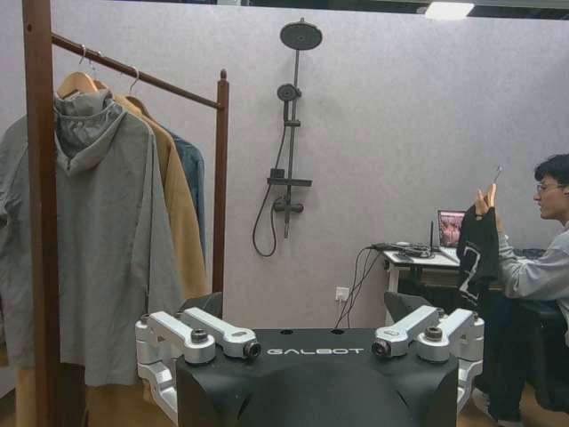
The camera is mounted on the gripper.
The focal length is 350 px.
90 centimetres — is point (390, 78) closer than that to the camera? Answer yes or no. no
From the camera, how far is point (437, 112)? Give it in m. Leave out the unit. 2.226
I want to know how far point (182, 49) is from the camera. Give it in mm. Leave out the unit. 2237
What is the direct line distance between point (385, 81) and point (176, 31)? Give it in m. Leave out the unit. 1.371
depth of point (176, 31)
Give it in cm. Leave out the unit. 222.7
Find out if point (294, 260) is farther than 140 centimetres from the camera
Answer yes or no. yes
